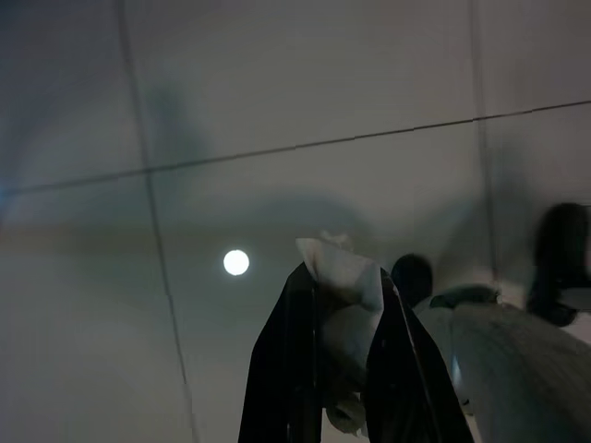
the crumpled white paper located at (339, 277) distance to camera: 9 cm
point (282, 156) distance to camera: 63 cm
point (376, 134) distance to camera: 60 cm
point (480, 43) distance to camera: 58 cm
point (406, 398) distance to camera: 7 cm
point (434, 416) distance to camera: 6 cm
